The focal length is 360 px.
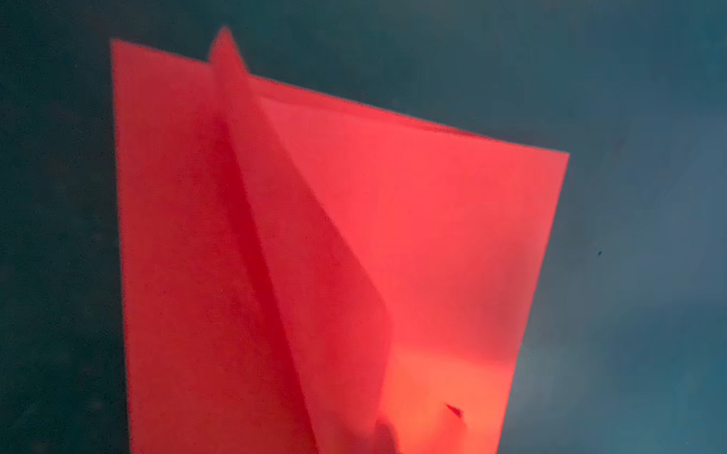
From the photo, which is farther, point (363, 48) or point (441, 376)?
point (441, 376)

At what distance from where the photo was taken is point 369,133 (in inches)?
2.77

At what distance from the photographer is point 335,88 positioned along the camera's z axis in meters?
0.07

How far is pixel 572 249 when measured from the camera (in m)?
0.11

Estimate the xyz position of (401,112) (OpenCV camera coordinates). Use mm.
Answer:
(8, -21, 74)

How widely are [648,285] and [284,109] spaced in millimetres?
166

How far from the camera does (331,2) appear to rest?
0.06 m

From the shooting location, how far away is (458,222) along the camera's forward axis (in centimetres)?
8.5

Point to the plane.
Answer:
(324,245)

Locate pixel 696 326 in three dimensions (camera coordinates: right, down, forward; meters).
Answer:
(0.189, 0.052, 0.189)

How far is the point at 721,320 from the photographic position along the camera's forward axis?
21.0 cm

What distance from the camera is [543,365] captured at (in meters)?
0.12

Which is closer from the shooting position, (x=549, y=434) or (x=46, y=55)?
(x=46, y=55)

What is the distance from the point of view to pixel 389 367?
8.3cm

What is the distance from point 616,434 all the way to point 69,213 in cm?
22.5

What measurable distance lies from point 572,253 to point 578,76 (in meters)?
0.05

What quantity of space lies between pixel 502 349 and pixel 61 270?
102mm

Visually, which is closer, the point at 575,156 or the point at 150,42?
the point at 150,42
